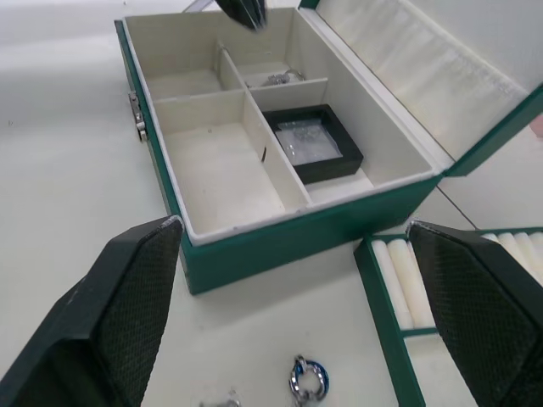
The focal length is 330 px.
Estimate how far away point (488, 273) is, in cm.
6.8
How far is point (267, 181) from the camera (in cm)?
26.3
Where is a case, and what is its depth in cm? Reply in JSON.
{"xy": [197, 67], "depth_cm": 32.3}
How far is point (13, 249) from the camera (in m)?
0.208
